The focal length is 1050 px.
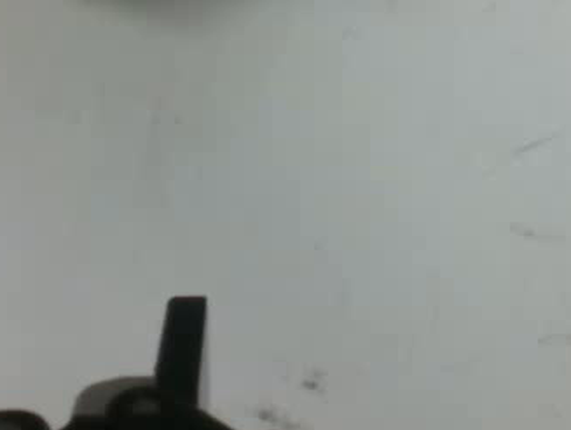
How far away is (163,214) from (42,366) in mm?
81

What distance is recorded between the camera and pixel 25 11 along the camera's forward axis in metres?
0.46

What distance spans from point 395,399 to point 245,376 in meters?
0.06

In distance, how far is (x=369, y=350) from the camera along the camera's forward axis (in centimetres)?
44.7

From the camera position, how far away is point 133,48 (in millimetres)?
459

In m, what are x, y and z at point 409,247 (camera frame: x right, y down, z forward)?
(0.052, 0.014, 0.449)

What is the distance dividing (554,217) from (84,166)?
7.91 inches

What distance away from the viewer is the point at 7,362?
452mm

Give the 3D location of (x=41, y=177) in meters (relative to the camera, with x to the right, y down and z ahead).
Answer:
(-0.106, -0.016, 0.457)

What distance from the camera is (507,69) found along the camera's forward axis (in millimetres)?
452

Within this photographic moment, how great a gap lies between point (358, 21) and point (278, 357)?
148 mm

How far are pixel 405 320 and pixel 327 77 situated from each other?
0.356 ft

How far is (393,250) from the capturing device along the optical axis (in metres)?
0.45

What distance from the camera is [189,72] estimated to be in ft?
1.50

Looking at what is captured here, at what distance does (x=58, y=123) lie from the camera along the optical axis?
45.8 centimetres

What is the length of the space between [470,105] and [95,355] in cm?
19.2

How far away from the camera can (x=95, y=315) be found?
0.45m

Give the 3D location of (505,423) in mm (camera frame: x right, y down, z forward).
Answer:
(89, 85, 443)
